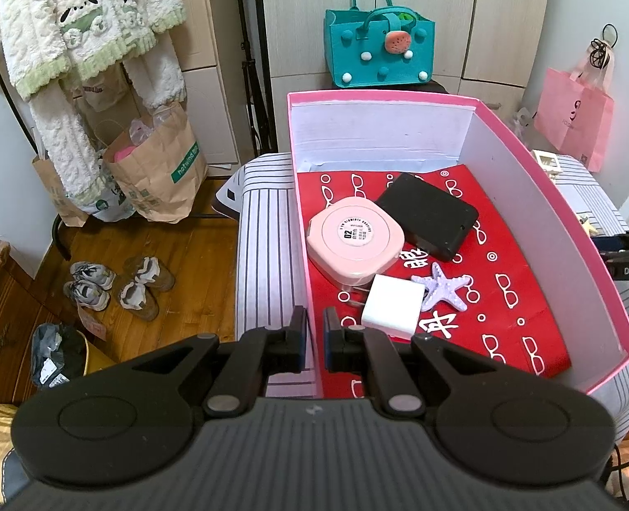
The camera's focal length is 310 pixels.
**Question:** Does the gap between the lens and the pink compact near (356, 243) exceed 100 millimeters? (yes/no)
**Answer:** Yes

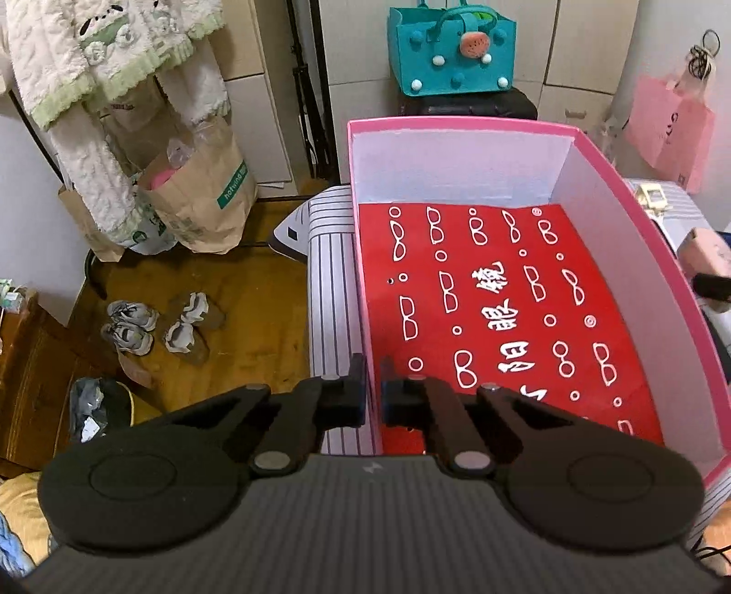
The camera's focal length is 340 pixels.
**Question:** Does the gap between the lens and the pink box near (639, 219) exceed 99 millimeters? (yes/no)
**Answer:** Yes

